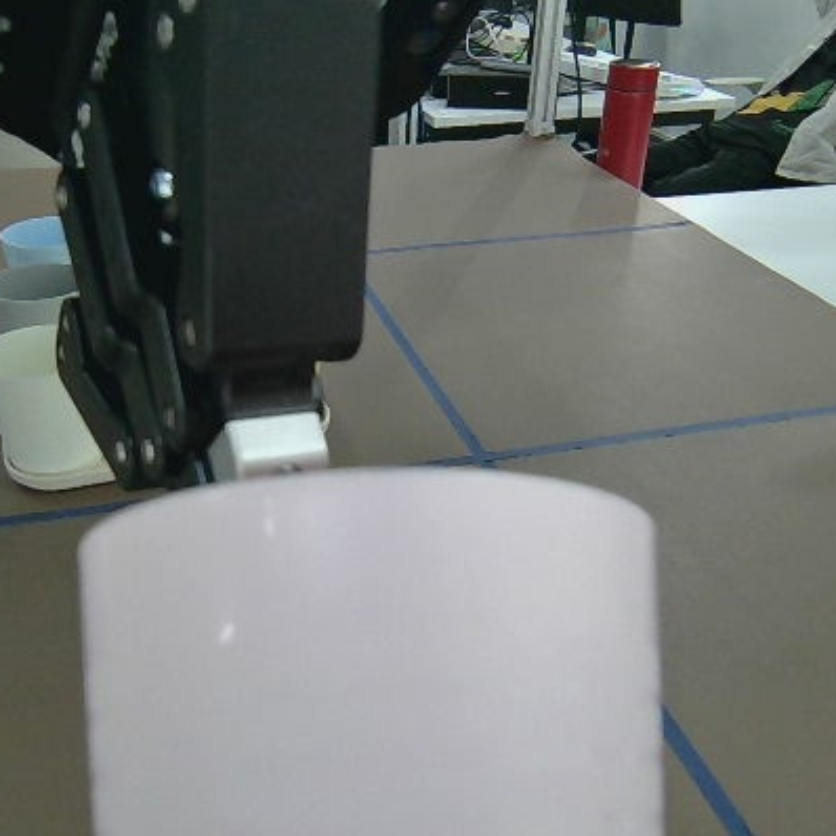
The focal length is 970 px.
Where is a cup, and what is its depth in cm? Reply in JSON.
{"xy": [372, 685], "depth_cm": 12.0}
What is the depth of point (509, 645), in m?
0.124
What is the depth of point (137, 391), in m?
0.201
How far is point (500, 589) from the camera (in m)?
0.124
